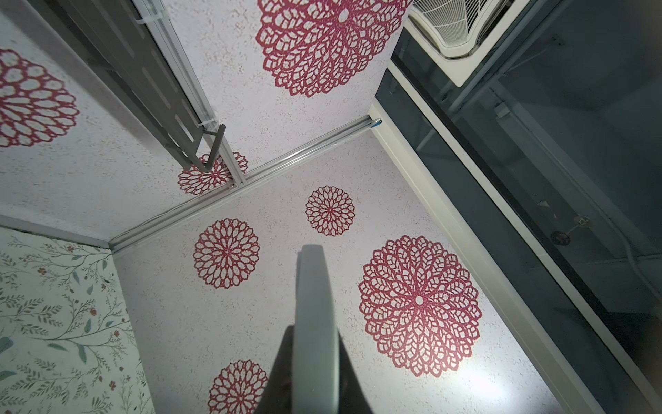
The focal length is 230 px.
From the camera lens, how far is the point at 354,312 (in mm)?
706

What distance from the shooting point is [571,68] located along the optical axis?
1.72 meters

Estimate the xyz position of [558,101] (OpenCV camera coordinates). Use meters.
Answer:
(1.869, -0.730, 1.747)

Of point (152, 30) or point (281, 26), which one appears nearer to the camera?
point (152, 30)

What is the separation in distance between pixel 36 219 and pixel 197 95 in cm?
45.3

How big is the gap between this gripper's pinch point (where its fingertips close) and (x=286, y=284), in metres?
0.66

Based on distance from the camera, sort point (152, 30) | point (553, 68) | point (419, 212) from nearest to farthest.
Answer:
1. point (152, 30)
2. point (419, 212)
3. point (553, 68)

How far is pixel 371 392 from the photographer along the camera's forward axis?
645 millimetres

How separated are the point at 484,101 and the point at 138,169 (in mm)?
2423

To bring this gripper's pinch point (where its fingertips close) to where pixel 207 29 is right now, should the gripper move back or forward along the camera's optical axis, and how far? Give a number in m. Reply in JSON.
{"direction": "forward", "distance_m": 0.282}

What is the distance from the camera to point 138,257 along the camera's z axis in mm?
728

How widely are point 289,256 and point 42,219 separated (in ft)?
1.94

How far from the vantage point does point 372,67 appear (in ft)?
2.17

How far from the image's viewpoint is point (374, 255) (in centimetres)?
76.1

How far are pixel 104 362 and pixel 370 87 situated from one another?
0.95 metres

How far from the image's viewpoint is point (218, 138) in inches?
19.42

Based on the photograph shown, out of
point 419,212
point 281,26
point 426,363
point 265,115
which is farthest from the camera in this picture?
point 419,212

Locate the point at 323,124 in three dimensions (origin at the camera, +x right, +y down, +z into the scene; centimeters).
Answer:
(3.9, -25.5, 78.5)

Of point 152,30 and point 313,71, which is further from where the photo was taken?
point 313,71

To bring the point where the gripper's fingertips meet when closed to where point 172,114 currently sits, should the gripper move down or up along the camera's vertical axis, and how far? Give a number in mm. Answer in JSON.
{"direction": "up", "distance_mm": 195}

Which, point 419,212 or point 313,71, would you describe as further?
point 419,212

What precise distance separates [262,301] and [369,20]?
2.429ft

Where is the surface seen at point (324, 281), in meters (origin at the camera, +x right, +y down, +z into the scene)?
(0.004, 0.024, 0.077)

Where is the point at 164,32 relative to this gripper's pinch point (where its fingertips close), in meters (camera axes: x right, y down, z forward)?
(-0.204, -0.277, 0.230)

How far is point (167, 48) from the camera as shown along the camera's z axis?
1.116 ft

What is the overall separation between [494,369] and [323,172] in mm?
764

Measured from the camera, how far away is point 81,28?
0.21 meters
